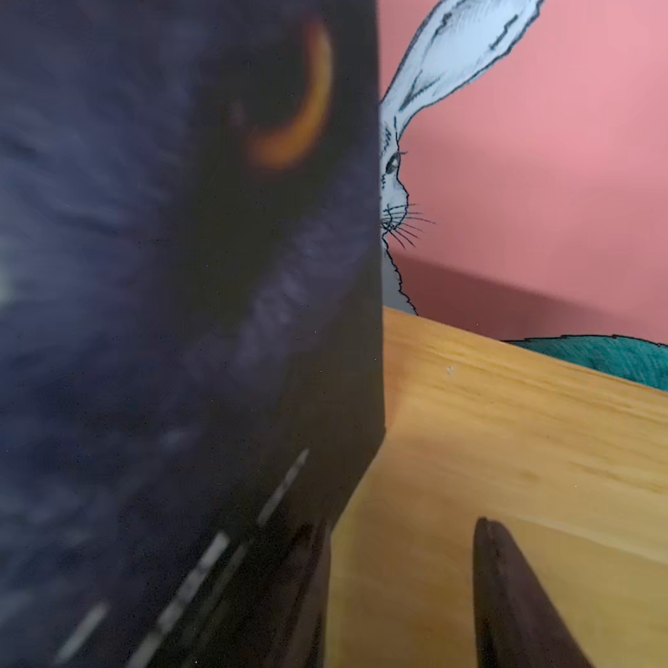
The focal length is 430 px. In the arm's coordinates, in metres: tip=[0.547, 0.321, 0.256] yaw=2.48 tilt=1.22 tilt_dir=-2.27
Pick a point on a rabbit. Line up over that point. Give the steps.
Rabbit: pixel (474, 27)
Where the gripper would land: (384, 573)
Offset right in the picture ≈ 0.042 m
Offset up in the picture ≈ 0.238 m
Picture right, in the arm's axes = (cos(yaw), sin(yaw)) = (cos(2.48), sin(2.48)) = (-0.789, 0.614)
Picture up, in the arm's axes = (-sin(yaw), cos(yaw)) = (-0.614, -0.789)
Move = offset right × picture right + offset up × picture up = 0.042 × (-0.789, 0.614) + 0.238 × (-0.614, -0.789) = (-0.179, -0.162) m
Target = tip + move = (0.547, 0.321) + (-0.179, -0.162) = (0.368, 0.159) m
Length of the move = √((-0.179)² + (-0.162)²) = 0.241 m
Lined up to begin with (within 0.02 m)? 0.241 ≥ 0.02, so no
